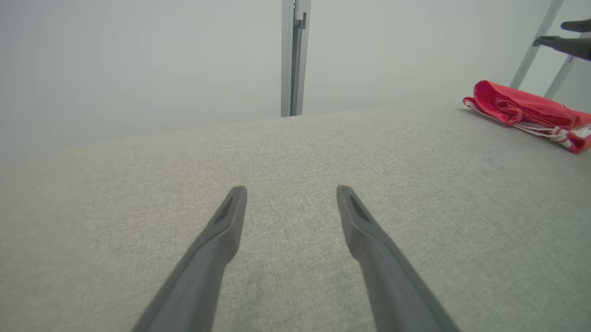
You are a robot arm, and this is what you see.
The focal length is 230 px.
What depth would a depth sensor at the camera report for the garment at x=526, y=112? Report lengths in mm.
323 millimetres from the camera.
What is the direct line distance between the garment at x=526, y=112 and the surface at x=468, y=263? Report lengths in mm.
Somewhere around 337 millimetres.
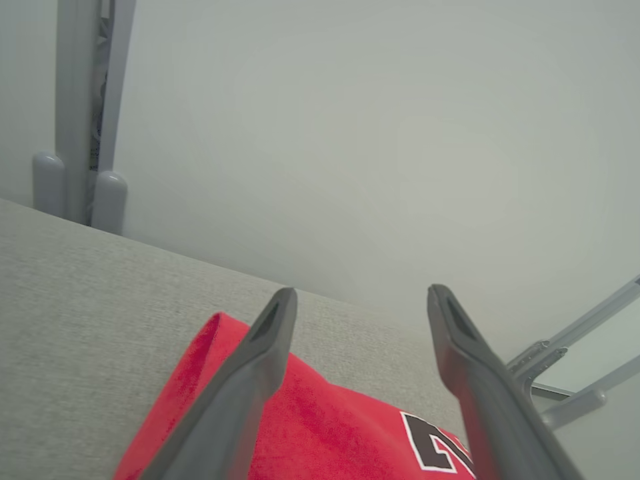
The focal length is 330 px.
What depth would a depth sensor at the camera report for the surface at x=449, y=86? Report lengths in mm.
409 millimetres from the camera.
What is the direct line distance between the surface at x=533, y=180 and the surface at x=623, y=120? Report lengths in mm.
Somewhere around 132 millimetres.
